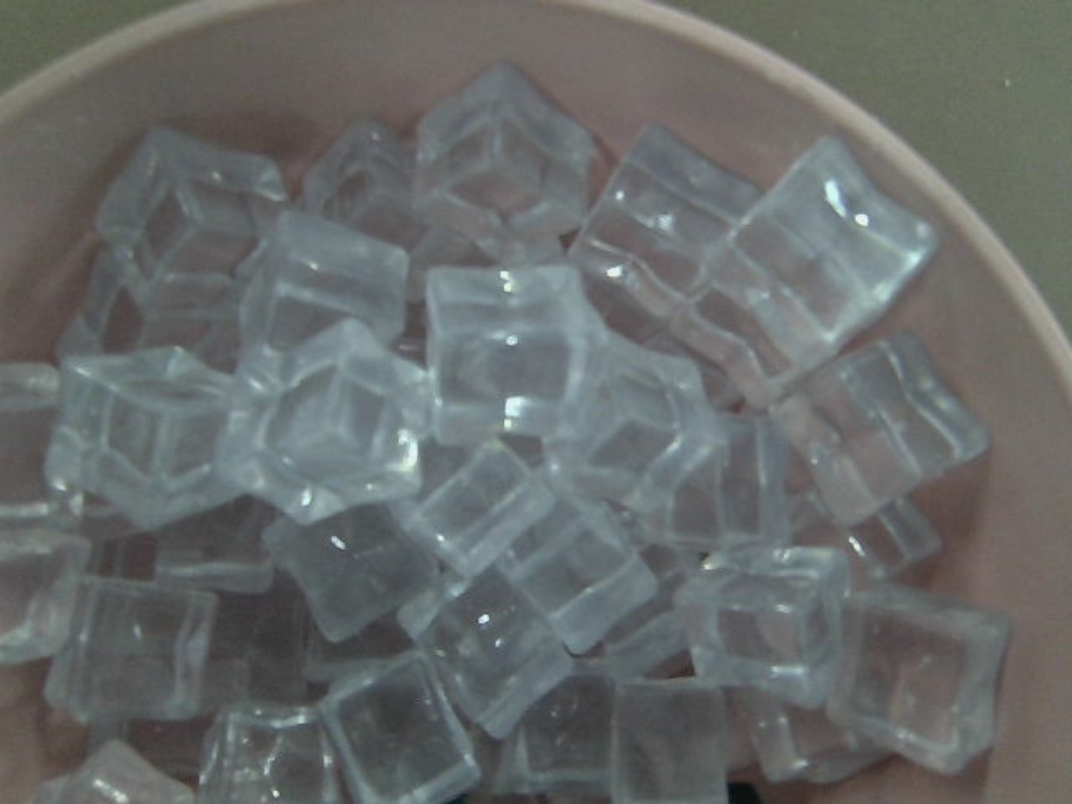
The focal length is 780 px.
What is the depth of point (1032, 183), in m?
0.224
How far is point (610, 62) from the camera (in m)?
0.144
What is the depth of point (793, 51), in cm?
22.4
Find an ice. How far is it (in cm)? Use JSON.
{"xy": [876, 422], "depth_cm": 15.0}
